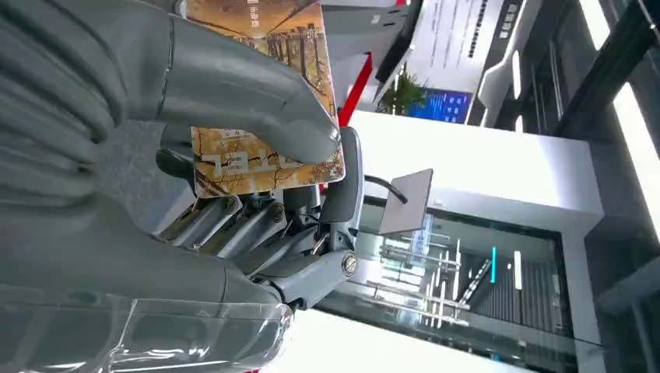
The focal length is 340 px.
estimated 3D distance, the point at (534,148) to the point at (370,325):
238 cm.
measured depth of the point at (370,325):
292 cm.
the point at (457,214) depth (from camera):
355 cm.
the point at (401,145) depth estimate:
354 cm.
